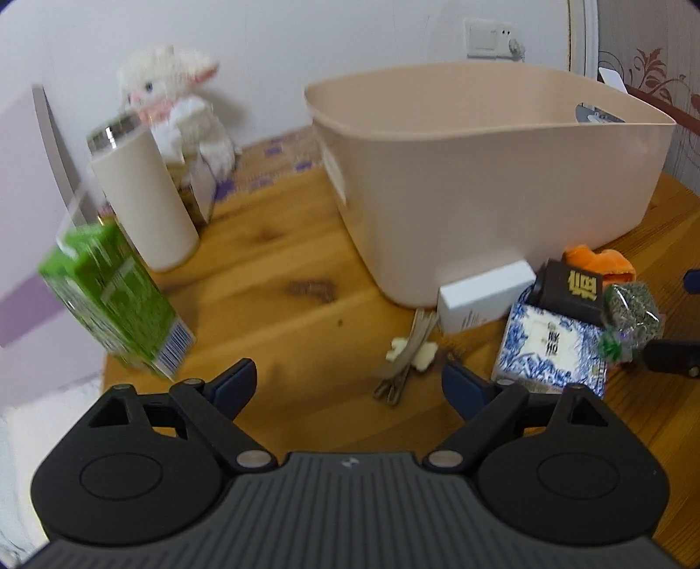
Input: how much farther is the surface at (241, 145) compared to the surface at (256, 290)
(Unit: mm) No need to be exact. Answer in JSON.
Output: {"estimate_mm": 273}
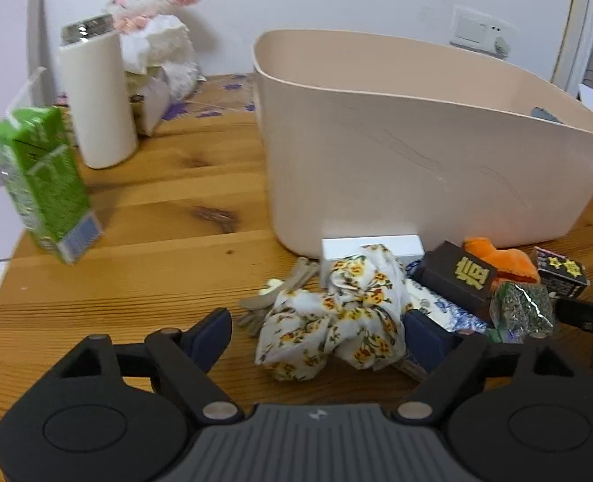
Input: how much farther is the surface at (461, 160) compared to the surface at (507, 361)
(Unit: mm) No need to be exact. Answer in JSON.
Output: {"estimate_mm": 74}
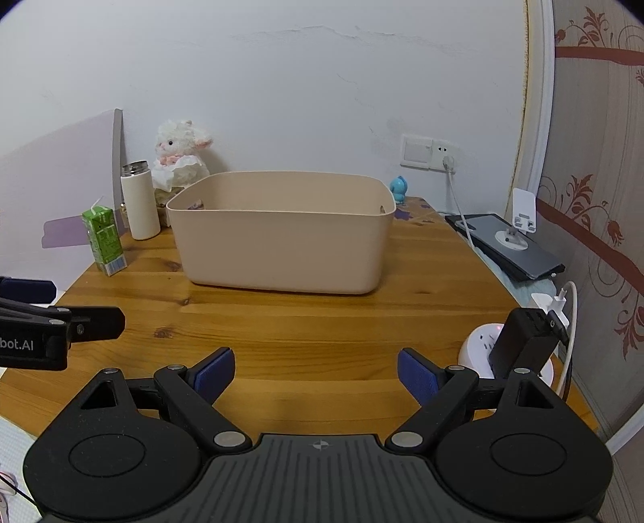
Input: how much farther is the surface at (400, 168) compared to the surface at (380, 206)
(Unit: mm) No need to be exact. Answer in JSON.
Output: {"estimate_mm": 322}
